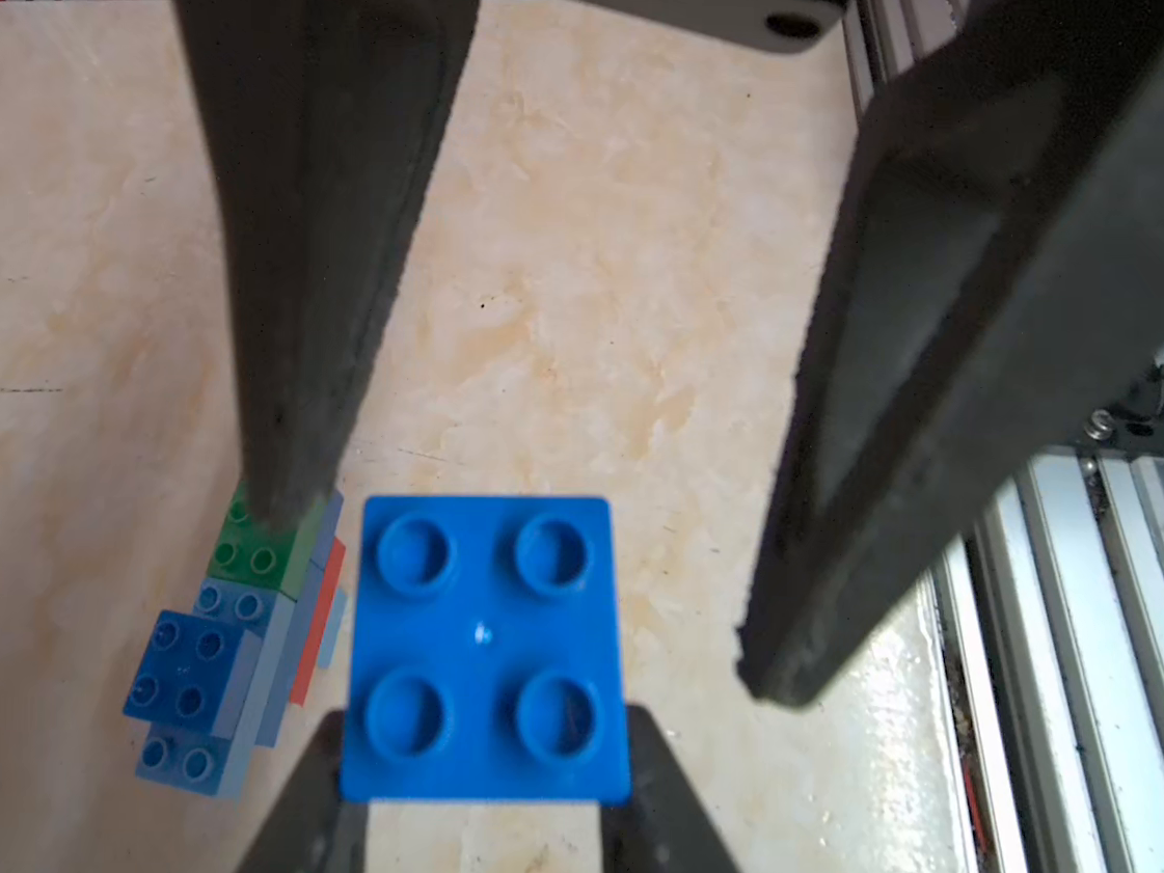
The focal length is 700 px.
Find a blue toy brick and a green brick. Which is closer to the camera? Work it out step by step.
Blue toy brick: at (486, 648), depth: about 8.2 cm
Green brick: at (258, 556), depth: about 26.6 cm
Compare the depths: 8.2 < 26.6
Answer: blue toy brick
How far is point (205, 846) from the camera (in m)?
0.291
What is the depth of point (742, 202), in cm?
42.1
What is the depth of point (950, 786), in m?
0.273
